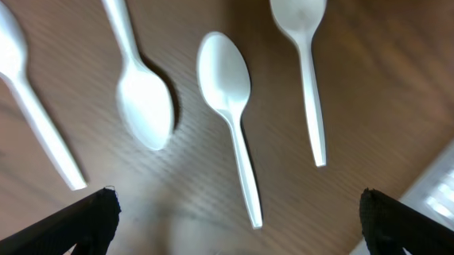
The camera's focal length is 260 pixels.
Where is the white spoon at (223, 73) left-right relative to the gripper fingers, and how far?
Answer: left by 0.010 m
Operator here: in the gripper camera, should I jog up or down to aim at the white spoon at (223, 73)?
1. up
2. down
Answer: 1. up
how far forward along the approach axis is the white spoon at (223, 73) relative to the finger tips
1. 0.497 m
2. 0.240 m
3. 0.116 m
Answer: 3. 0.116 m
